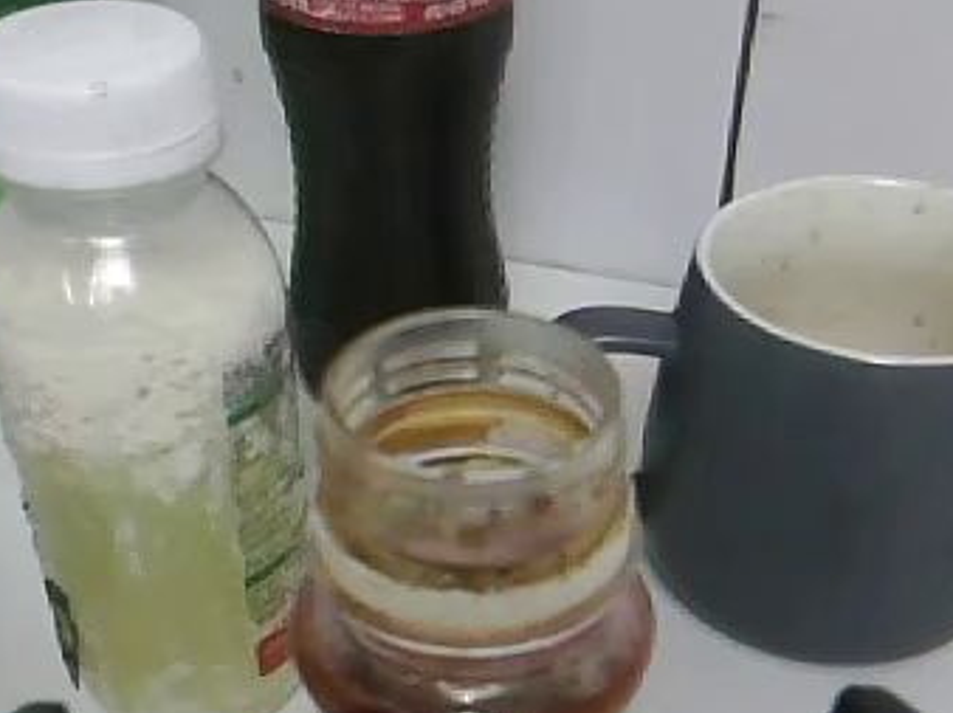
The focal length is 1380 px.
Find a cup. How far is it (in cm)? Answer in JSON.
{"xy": [852, 432], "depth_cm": 26.2}
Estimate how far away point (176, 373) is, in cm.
23.2
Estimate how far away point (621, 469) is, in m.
0.129
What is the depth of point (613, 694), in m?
0.134
